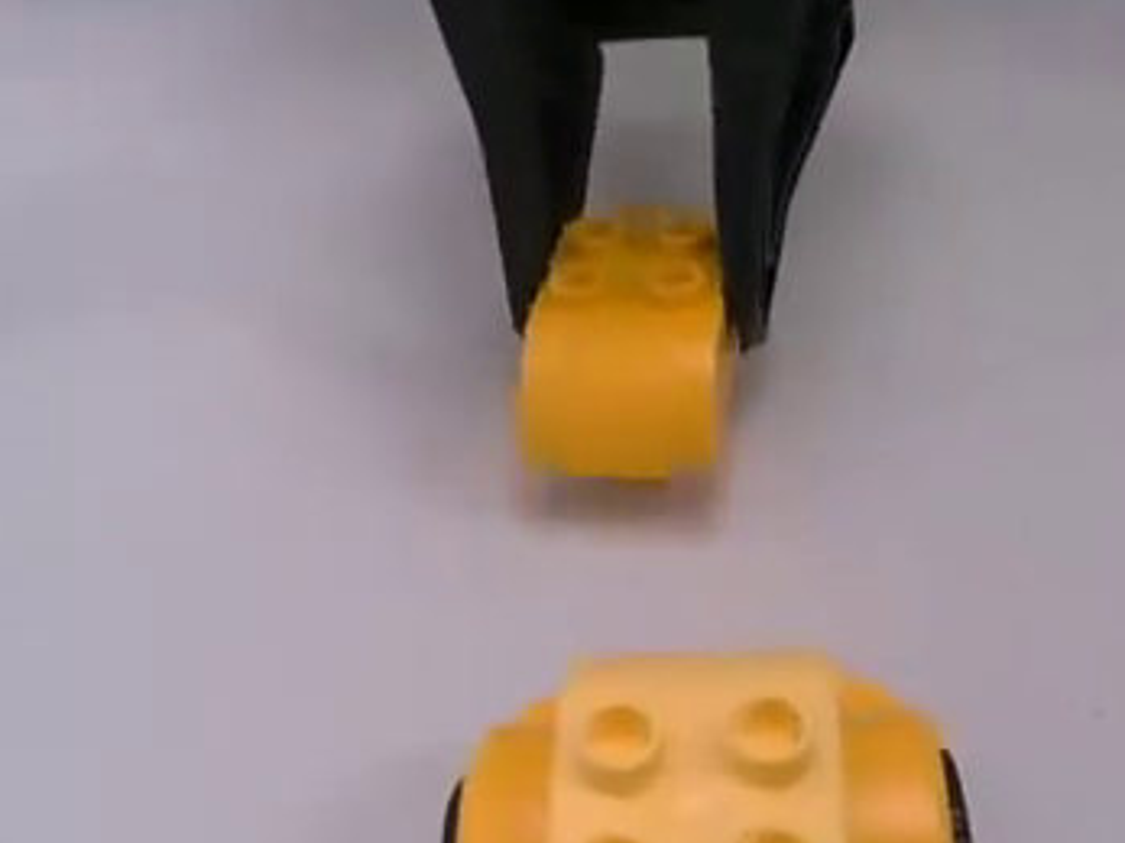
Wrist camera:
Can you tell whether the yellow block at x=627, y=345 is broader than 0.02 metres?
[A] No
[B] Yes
B
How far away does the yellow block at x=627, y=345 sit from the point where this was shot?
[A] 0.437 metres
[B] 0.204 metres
B
